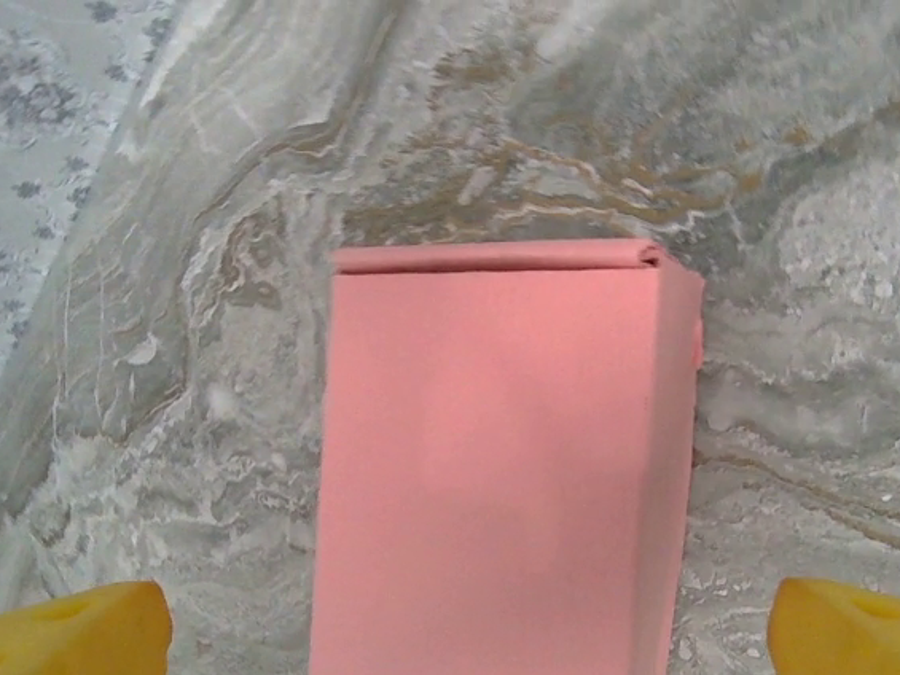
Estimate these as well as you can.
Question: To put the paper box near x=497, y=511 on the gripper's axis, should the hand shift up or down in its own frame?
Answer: Down.

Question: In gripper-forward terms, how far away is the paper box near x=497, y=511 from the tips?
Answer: 0.064 m.

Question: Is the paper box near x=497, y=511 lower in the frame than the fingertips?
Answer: No.

